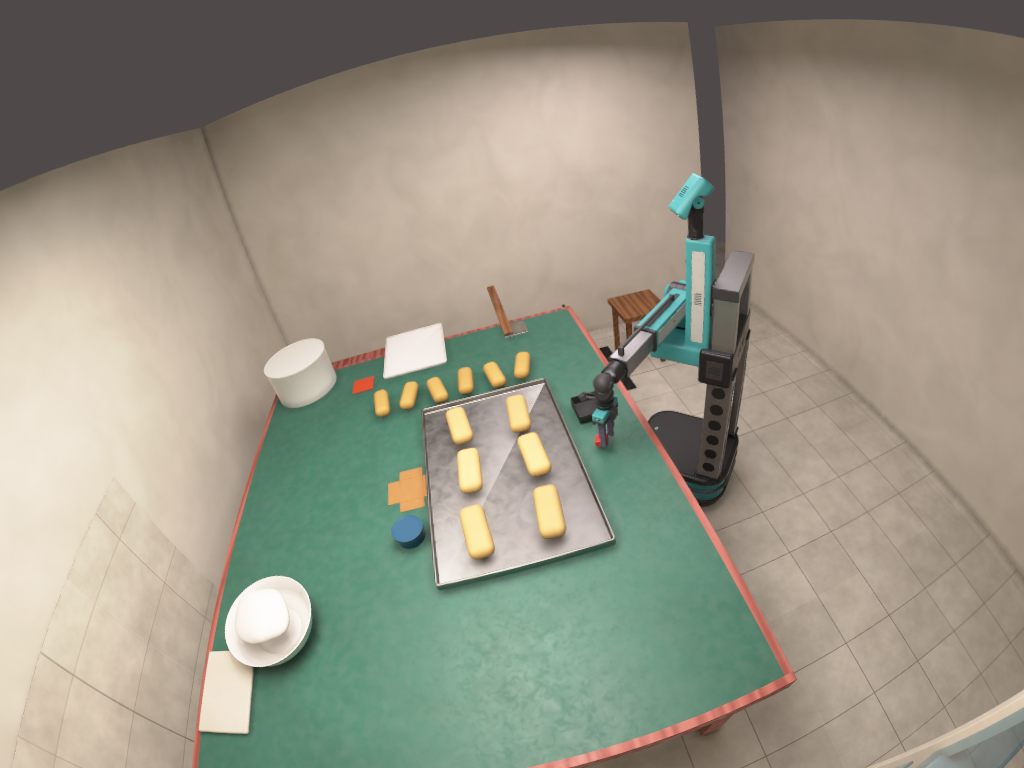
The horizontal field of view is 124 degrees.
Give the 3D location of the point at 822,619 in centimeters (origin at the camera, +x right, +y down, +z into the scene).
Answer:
(149.4, 113.3, 173.1)

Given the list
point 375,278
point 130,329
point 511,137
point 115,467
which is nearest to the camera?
point 115,467

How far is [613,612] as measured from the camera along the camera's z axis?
4.140 ft

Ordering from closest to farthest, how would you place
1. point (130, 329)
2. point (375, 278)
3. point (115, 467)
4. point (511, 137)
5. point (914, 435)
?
1. point (115, 467)
2. point (130, 329)
3. point (914, 435)
4. point (511, 137)
5. point (375, 278)

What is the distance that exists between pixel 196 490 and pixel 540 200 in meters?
2.994

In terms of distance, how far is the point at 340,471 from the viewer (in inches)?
77.67

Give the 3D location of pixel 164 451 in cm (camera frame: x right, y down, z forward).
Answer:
(-162.5, 31.6, 177.8)

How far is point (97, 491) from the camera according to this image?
4.176 feet

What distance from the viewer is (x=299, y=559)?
1603 millimetres

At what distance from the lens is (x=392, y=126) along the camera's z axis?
2.873 m

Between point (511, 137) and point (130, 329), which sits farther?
point (511, 137)

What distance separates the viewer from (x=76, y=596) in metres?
0.993

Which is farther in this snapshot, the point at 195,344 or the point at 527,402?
the point at 195,344

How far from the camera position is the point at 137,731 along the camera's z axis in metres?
0.969

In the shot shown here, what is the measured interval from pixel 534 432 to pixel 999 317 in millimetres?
2524

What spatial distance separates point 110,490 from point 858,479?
3.801m

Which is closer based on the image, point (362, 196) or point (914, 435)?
point (914, 435)

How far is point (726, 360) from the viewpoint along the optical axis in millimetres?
1810

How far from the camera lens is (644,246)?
12.324 feet

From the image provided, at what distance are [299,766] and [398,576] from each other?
740mm

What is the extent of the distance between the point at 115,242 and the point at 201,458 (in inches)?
46.67

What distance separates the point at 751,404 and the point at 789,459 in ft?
1.839

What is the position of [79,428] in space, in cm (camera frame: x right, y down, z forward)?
(-163.7, 16.8, 125.1)
